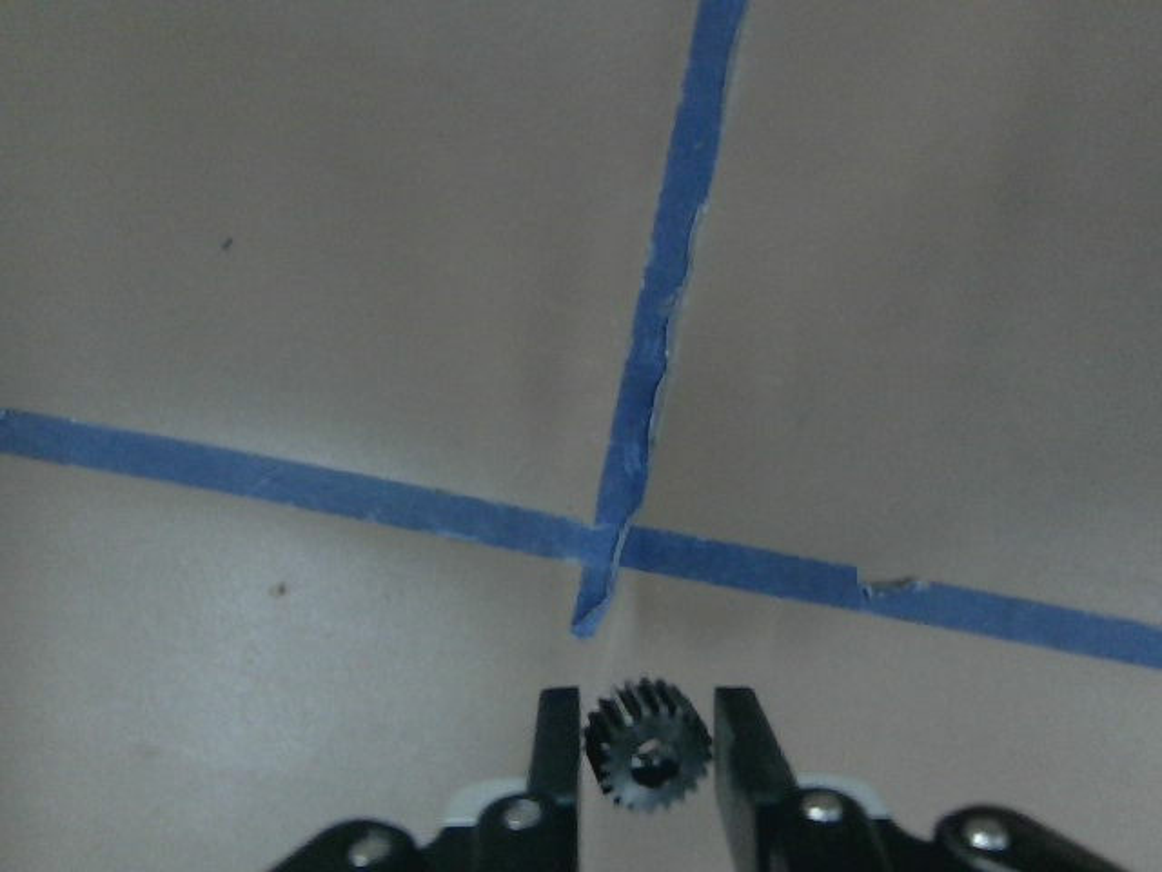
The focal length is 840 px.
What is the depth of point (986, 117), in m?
0.172
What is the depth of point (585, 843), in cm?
19.8
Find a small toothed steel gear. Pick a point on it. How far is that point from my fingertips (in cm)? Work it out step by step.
Where the fingertips would meet: at (646, 740), depth ≈ 16.0 cm
Small toothed steel gear: at (647, 740), depth ≈ 15.9 cm
Forward = object depth - fingertip depth = 15.9 - 16.0 = -0.1 cm
Right of the fingertips ≈ 0.0 cm
Down from the fingertips ≈ 0.0 cm
Distance = sqrt(forward^2 + right^2 + down^2) = sqrt((-0.1)^2 + 0.0^2 + 0.0^2) = 0.1 cm
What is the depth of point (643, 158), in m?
0.174
